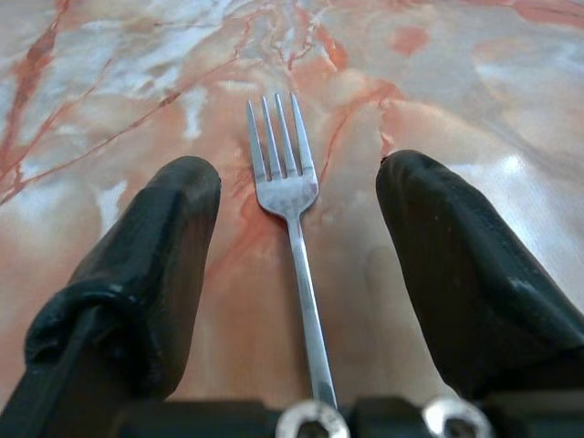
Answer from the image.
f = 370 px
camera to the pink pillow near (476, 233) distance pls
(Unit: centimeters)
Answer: I can't tell, because I don't see any pink pillow.
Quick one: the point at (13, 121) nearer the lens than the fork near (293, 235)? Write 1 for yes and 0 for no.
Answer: 0
